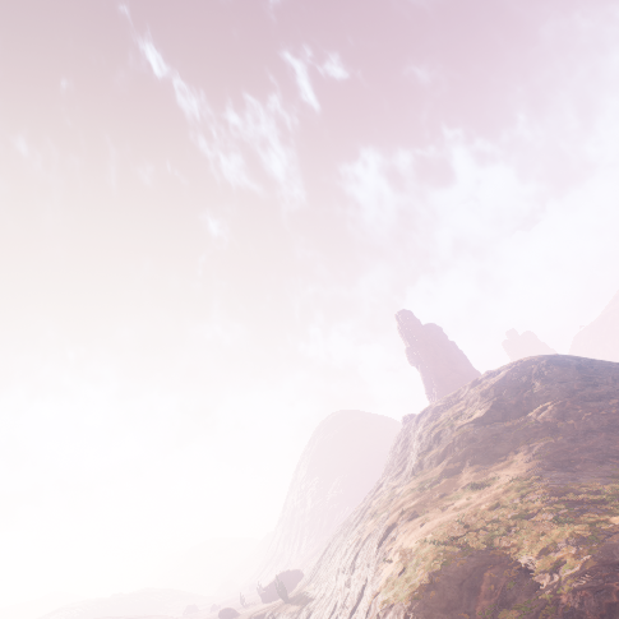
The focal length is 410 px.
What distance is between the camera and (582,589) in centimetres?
2020

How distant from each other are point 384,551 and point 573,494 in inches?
619

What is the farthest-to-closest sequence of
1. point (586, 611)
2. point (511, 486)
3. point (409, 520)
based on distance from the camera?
point (409, 520) > point (511, 486) > point (586, 611)

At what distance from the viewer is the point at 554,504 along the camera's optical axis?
96.4 ft

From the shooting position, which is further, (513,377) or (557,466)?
(513,377)

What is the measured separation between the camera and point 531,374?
62365mm

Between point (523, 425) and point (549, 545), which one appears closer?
point (549, 545)

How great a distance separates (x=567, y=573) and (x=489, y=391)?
45170 millimetres

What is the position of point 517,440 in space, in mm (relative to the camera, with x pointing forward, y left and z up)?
(47687, -24074, -15841)

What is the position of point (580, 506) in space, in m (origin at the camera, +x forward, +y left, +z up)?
(28.64, -18.97, -14.15)

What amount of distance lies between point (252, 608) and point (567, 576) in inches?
2869

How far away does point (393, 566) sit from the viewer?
2985 cm

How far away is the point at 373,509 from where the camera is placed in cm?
5817

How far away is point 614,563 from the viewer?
69.5ft

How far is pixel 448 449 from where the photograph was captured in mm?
53158

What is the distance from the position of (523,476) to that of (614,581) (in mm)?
18166

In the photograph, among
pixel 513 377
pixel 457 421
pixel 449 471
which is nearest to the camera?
pixel 449 471

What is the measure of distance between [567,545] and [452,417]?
1599 inches

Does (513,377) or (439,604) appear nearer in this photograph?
(439,604)

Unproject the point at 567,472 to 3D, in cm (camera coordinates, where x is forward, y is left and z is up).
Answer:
(3735, -2341, -1533)

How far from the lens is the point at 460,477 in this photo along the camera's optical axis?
146ft

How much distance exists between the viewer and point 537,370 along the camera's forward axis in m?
61.9

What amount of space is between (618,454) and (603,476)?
4.49 m
